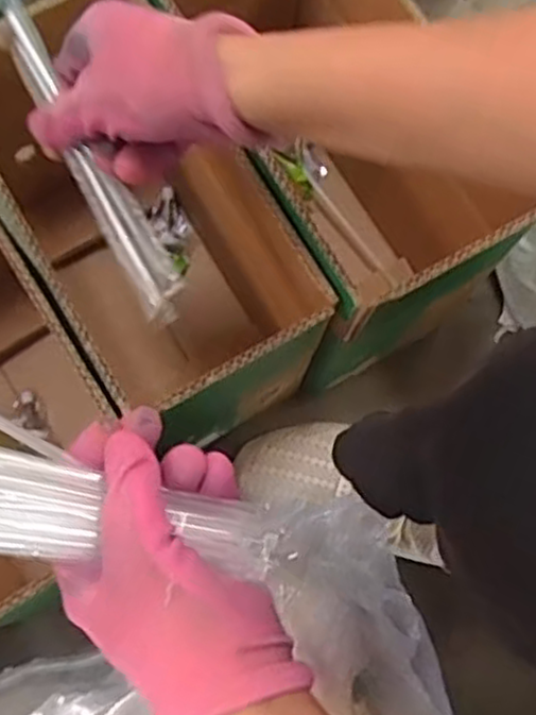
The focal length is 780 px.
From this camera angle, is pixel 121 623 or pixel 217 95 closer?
pixel 121 623

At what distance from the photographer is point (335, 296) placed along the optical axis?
467 millimetres

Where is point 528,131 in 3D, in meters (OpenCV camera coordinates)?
(0.101, -0.087, 0.307)

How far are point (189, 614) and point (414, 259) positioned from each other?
461 millimetres

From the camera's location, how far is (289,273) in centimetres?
50.7

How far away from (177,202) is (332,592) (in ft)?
1.245

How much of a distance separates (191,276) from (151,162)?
292mm

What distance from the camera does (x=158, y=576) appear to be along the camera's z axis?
302 millimetres

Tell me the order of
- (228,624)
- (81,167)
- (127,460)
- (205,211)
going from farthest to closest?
(205,211)
(81,167)
(127,460)
(228,624)

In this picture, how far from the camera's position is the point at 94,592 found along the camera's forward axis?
12.66 inches

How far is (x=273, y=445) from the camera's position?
0.636 metres

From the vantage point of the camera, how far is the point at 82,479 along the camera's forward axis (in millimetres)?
342

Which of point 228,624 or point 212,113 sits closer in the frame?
point 228,624

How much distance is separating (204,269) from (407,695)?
38.7 centimetres

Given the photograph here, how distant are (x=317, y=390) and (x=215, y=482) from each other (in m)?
0.316

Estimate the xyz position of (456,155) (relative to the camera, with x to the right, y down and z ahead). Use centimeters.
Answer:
(7.8, -8.3, 32.5)

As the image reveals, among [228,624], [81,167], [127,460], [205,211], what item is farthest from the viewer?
[205,211]

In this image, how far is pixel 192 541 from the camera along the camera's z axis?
1.136ft

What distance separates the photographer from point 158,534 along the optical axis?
0.316 meters

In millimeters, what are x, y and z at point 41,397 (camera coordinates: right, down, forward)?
(-194, 35, 665)

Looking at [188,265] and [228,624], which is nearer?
[228,624]

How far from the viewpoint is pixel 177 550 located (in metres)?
0.317

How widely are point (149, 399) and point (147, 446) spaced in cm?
30.5
